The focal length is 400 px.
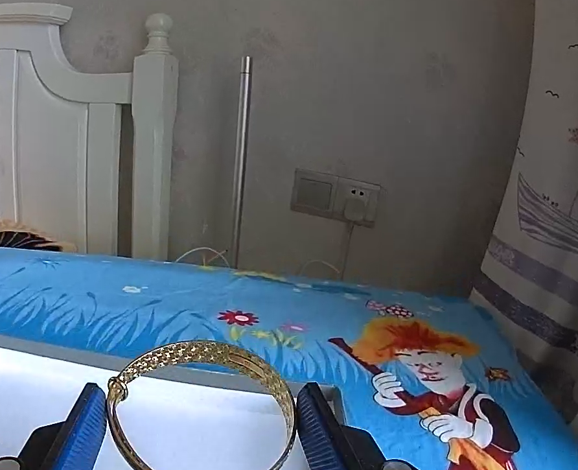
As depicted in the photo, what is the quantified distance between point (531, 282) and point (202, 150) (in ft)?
2.210

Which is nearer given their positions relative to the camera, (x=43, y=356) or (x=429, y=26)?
(x=43, y=356)

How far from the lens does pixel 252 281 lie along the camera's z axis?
49.8 cm

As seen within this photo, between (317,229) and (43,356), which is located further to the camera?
(317,229)

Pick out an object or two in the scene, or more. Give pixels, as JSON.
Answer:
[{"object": "gold bangle", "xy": [198, 430]}]

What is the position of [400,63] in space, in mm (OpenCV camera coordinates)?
(236, -345, 737)

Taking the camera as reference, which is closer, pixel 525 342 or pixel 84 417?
pixel 84 417

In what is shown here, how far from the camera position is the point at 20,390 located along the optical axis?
9.04 inches

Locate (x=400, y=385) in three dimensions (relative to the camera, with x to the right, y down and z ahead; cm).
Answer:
(10.7, 13.1, 33.8)

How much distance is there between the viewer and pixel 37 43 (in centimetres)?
76.4

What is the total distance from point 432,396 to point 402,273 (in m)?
0.528

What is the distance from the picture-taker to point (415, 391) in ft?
1.088

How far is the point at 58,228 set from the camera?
0.885m

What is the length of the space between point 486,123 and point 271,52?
0.459 meters

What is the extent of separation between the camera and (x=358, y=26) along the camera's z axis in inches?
28.74

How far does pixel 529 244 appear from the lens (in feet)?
1.658

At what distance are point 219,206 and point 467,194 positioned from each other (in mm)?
533

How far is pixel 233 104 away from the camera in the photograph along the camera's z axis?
804mm
